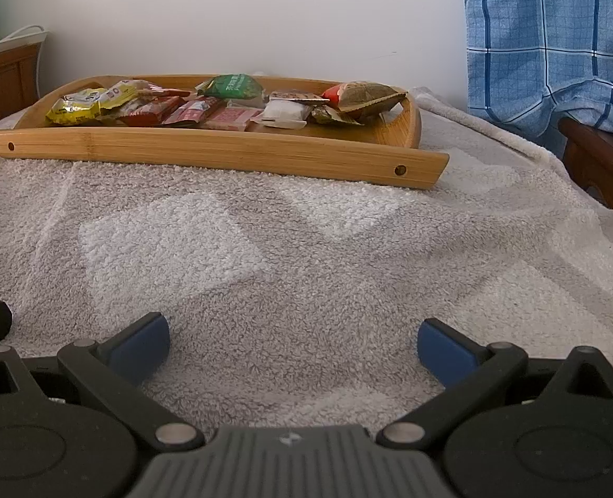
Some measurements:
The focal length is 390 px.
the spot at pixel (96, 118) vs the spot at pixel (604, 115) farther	the spot at pixel (604, 115)
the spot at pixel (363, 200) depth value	22.6 centimetres
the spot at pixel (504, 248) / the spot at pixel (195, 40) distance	62.8 centimetres
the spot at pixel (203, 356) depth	14.2 centimetres
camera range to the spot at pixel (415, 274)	18.4 centimetres
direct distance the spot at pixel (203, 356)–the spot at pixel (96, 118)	26.5 centimetres
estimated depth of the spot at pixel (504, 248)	20.5 centimetres
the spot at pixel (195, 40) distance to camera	60.7 centimetres
